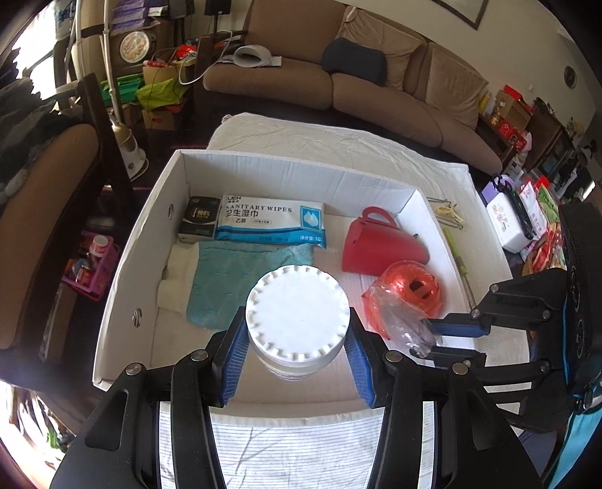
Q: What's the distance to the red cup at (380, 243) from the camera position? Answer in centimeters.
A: 30 cm
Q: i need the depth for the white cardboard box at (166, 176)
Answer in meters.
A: 0.25 m
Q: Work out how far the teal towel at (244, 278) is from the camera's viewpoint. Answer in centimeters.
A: 30 cm
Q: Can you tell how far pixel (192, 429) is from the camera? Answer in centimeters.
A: 4 cm
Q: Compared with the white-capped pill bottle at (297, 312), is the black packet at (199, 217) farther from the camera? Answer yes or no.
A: yes
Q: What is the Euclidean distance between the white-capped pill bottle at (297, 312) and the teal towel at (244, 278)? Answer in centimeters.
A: 22 cm
